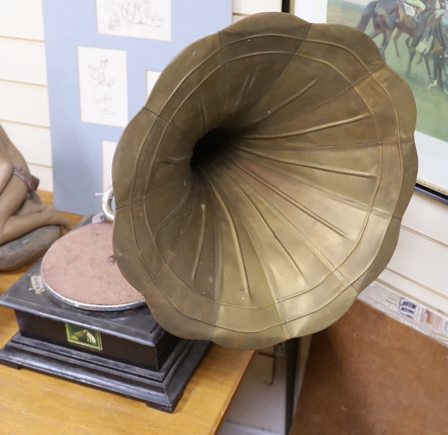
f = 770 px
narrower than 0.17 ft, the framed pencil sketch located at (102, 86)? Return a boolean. False
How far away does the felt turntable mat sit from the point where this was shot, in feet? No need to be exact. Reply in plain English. Along the camera's viewing axis, the felt turntable mat is 5 ft out.
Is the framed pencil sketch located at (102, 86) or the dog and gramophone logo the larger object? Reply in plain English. In reality, between the dog and gramophone logo and the framed pencil sketch located at (102, 86), the bigger object is the framed pencil sketch.
